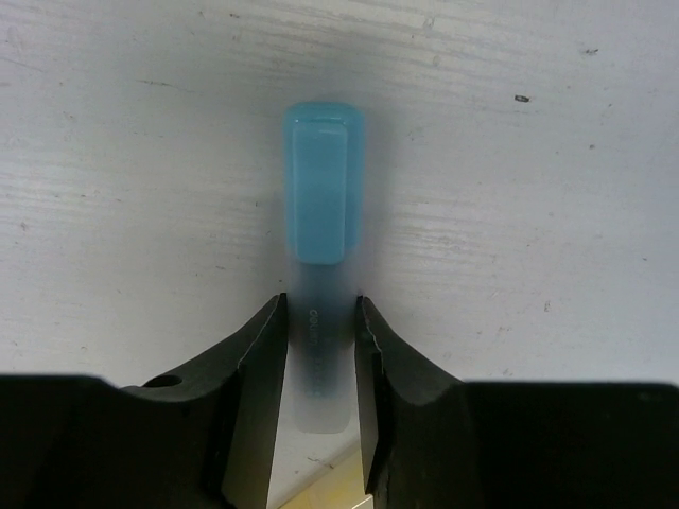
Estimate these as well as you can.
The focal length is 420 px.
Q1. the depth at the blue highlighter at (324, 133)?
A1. 11.2 centimetres

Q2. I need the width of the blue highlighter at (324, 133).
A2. 2.2 centimetres

